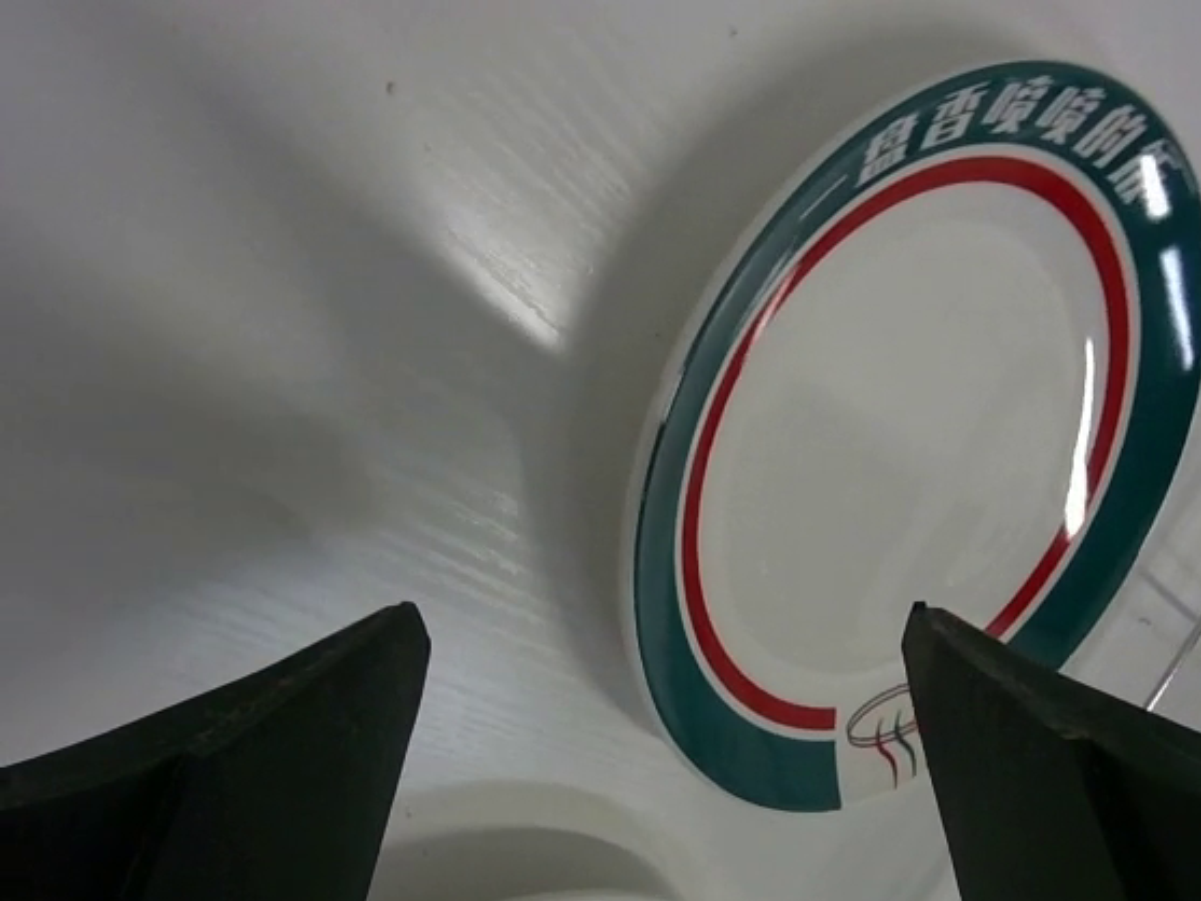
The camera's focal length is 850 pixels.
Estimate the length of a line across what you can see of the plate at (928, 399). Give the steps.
Physical size ≈ 18.8 cm
Edges: (736, 793), (1096, 72)
Size in pixels = √((1096 - 736)² + (793 - 72)²) = 806 px
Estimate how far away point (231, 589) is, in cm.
15.1
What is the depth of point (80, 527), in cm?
13.5
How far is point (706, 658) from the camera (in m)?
0.211
